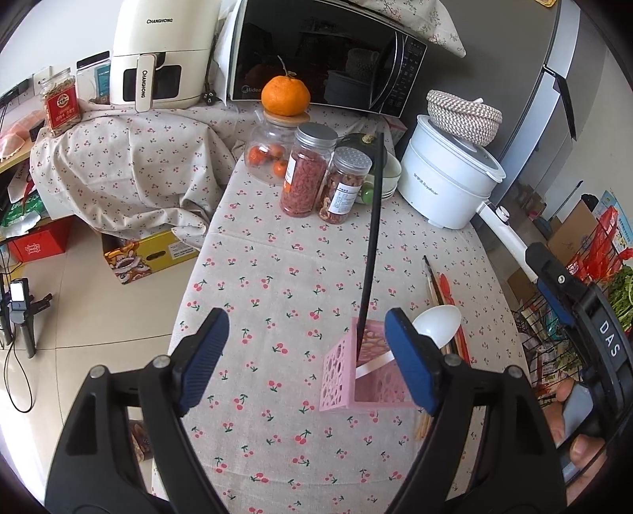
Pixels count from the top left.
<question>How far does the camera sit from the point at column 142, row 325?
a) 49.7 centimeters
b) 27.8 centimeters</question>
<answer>a) 49.7 centimeters</answer>
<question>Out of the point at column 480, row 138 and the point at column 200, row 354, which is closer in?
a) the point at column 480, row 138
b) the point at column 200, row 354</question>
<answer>b) the point at column 200, row 354</answer>
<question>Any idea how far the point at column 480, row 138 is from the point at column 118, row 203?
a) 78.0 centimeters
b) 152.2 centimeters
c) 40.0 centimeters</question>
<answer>a) 78.0 centimeters</answer>
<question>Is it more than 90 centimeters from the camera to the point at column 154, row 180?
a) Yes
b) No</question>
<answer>b) No</answer>
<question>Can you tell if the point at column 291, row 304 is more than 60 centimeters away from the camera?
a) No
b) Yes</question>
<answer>a) No</answer>
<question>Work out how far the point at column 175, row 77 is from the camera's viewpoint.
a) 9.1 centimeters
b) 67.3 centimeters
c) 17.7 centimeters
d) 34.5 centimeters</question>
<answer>d) 34.5 centimeters</answer>
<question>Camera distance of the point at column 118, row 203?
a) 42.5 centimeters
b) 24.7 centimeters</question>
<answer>a) 42.5 centimeters</answer>
